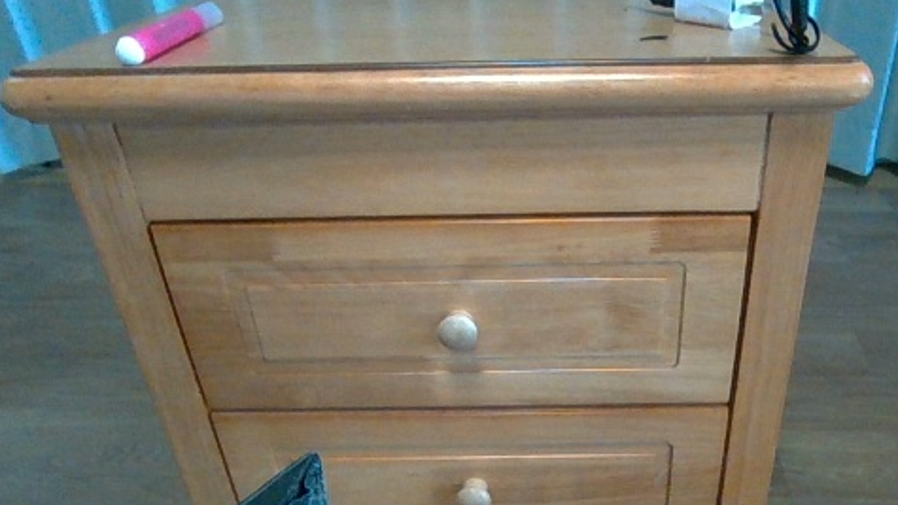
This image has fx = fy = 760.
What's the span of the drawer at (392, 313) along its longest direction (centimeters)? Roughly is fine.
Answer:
Estimated 36 centimetres.
